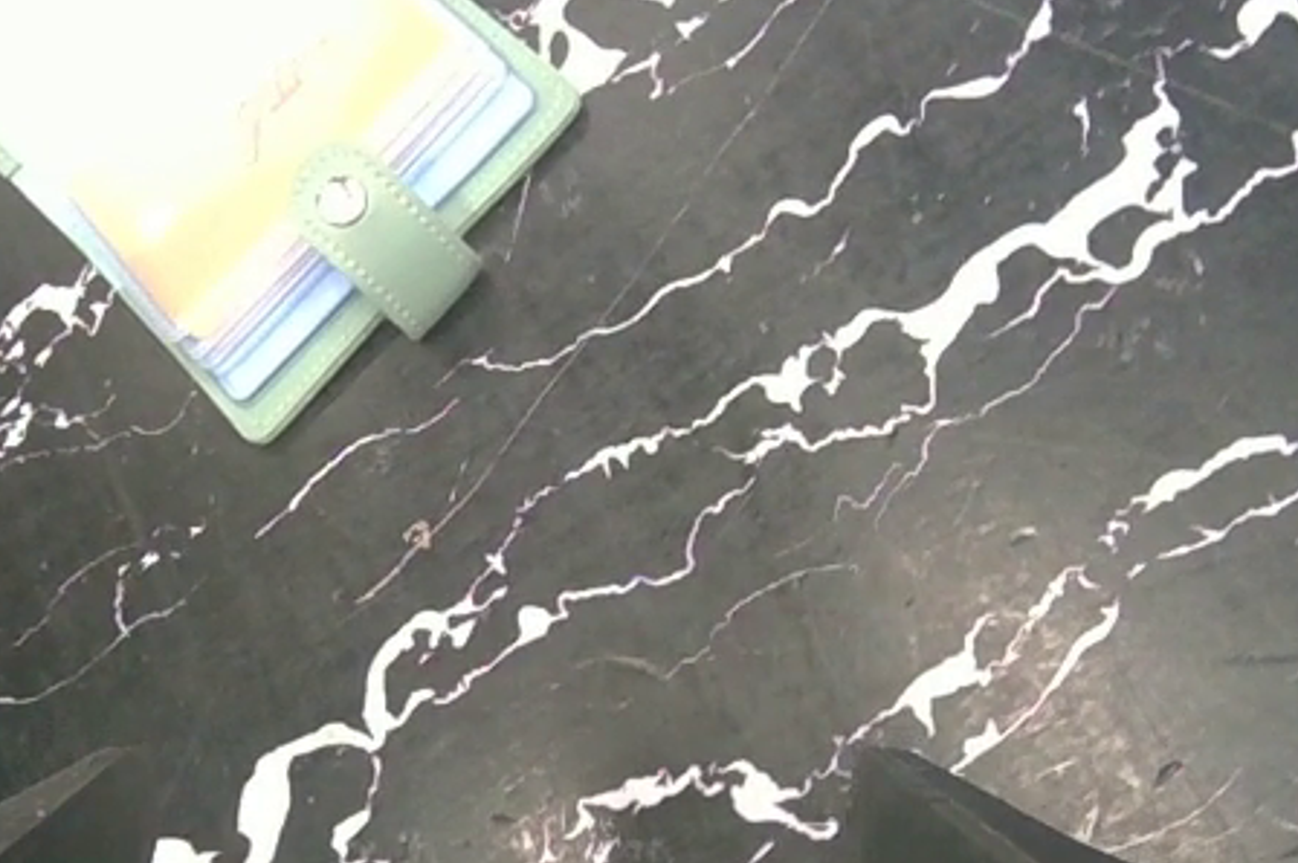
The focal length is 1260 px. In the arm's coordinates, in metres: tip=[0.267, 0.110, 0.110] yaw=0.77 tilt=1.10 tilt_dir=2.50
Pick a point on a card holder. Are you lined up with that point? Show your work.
Card holder: at (398, 247)
Going straight down, the gripper lands at: (652, 809)
Offset right in the picture ≈ -0.043 m
Offset up in the picture ≈ 0.111 m
Picture right, in the arm's axes = (cos(yaw), sin(yaw)) = (cos(0.77), sin(0.77)) = (0.718, 0.696)
Picture up, in the arm's axes = (-sin(yaw), cos(yaw)) = (-0.696, 0.718)
Move = offset right × picture right + offset up × picture up = -0.043 × (0.718, 0.696) + 0.111 × (-0.696, 0.718) = (-0.108, 0.050) m
Goal = tip + move = (0.267, 0.110) + (-0.108, 0.050) = (0.159, 0.160) m
Distance to move = √((-0.108)² + 0.050²) = 0.119 m
Lined up (within 0.02 m)? 0.119 ≥ 0.02, so no
